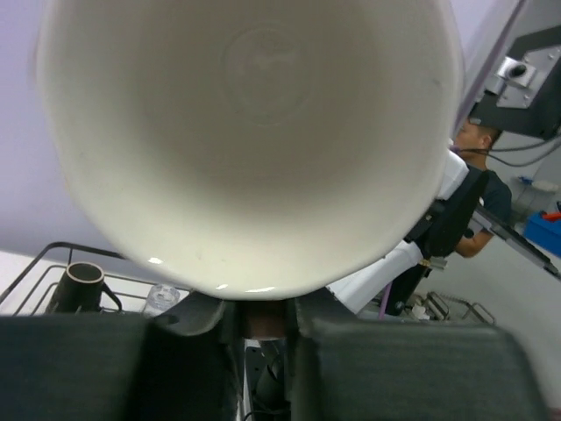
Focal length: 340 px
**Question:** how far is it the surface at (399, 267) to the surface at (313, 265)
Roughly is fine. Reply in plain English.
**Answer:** Between the surface at (399, 267) and the surface at (313, 265), the distance is 392 mm.

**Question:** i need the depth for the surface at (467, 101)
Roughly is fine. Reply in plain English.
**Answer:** Looking through the camera, the surface at (467, 101) is about 670 mm away.

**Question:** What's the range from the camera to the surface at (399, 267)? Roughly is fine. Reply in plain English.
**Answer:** The z-distance from the camera to the surface at (399, 267) is 454 mm.

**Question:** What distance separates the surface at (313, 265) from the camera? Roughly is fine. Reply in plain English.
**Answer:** The scene depth at the surface at (313, 265) is 94 mm.

